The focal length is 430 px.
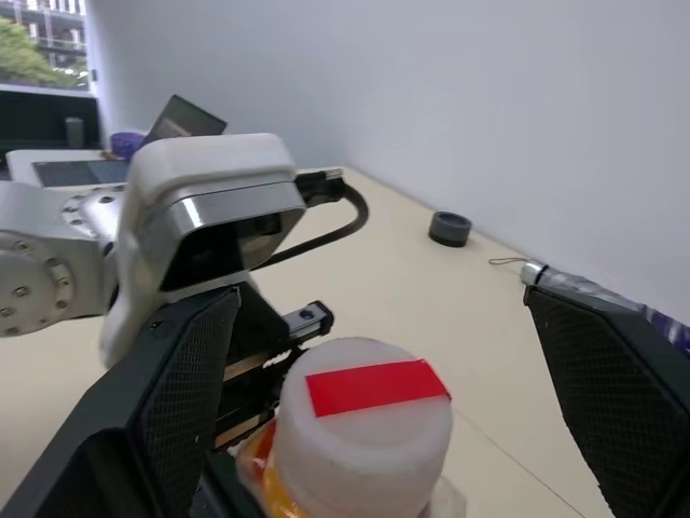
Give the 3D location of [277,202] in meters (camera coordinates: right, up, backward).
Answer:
(-0.019, 0.017, -0.129)

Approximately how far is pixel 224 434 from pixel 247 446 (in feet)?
0.097

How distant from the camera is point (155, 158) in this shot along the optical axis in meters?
0.116

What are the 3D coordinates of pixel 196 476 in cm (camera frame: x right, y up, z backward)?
(-2.4, -3.7, -7.3)

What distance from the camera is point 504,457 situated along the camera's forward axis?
0.323 metres

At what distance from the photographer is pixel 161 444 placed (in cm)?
6.2

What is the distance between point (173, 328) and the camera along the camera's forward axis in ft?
0.240

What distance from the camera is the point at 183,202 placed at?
11.4 centimetres

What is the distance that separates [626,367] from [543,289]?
1.19 inches

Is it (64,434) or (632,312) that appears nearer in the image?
(64,434)

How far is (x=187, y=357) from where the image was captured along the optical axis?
0.235 feet

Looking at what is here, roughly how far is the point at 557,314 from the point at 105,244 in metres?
0.183

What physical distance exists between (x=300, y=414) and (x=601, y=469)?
2.53 inches

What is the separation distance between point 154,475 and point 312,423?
0.049 meters

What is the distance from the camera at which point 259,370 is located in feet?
0.544

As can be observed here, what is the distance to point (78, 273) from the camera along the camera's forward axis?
0.634 ft

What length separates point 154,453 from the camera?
6.0cm

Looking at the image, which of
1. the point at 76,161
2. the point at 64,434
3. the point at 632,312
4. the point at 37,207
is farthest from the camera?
the point at 76,161

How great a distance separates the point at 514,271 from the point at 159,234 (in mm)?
610

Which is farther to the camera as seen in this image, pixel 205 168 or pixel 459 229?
pixel 459 229

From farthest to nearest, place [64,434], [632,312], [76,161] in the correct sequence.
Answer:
[76,161], [632,312], [64,434]

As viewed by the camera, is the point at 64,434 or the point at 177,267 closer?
the point at 64,434

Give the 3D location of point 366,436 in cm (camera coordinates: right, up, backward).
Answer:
(0.6, -4.2, -10.0)
